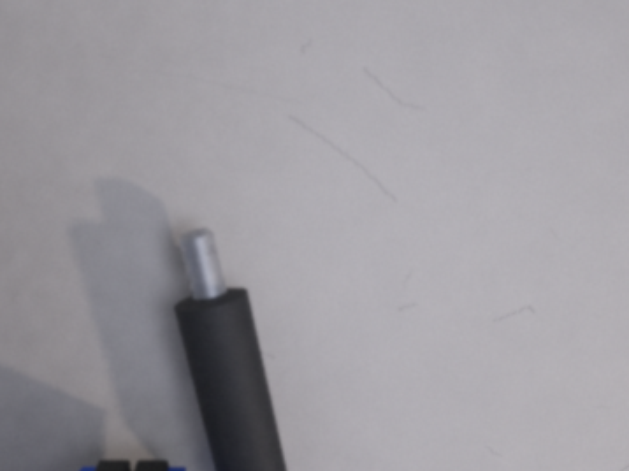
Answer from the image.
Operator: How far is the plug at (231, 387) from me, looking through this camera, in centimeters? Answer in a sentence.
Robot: From the viewpoint of this photo, the plug at (231, 387) is 8.6 cm away.
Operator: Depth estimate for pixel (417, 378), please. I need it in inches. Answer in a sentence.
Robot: Pixel (417, 378) sits 4.1 in from the camera.
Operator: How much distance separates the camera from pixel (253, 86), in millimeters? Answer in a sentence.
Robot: Relative to the camera, pixel (253, 86) sits at a depth of 93 mm.
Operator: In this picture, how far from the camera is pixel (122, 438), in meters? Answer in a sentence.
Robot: In this image, the depth of pixel (122, 438) is roughly 0.097 m.
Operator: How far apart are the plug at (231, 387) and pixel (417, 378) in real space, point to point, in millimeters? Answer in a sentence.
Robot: The segment joining the plug at (231, 387) and pixel (417, 378) has a length of 35 mm.
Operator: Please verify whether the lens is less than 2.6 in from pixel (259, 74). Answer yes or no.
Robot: No.
